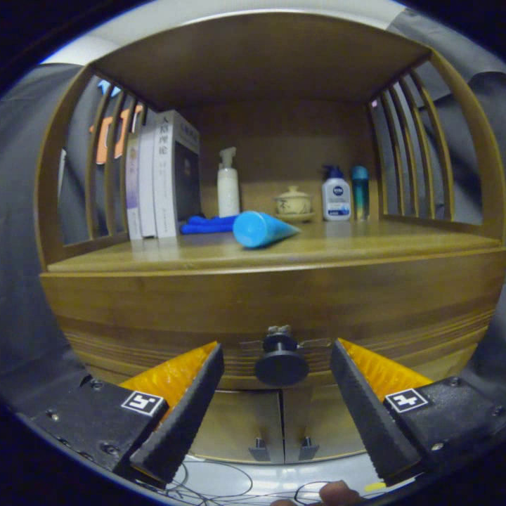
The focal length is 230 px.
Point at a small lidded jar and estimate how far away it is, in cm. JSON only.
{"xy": [293, 202], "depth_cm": 51.0}
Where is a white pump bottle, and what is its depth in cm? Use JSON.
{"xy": [228, 184], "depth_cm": 50.5}
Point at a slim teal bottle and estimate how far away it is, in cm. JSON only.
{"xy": [360, 190], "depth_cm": 54.8}
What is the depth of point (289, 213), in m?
0.520
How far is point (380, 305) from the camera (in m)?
0.150
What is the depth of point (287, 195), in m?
0.512
